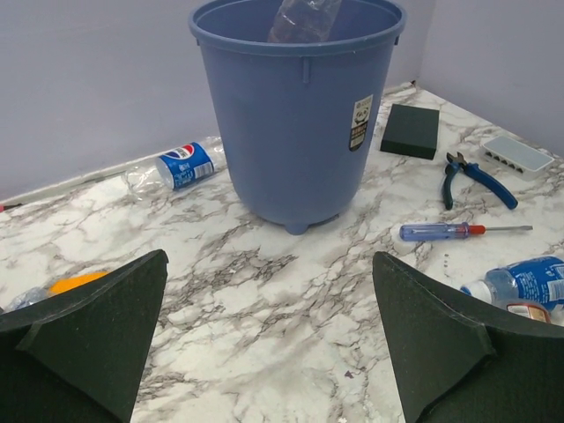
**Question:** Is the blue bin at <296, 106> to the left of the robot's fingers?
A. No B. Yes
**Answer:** A

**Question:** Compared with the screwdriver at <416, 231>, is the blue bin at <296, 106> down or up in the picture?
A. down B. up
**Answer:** B

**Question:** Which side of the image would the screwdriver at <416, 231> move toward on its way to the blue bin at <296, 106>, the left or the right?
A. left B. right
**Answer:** A

